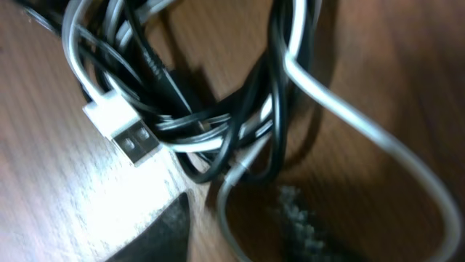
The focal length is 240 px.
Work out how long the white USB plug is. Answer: roughly 0.03 m
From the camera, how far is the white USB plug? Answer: roughly 0.09 m
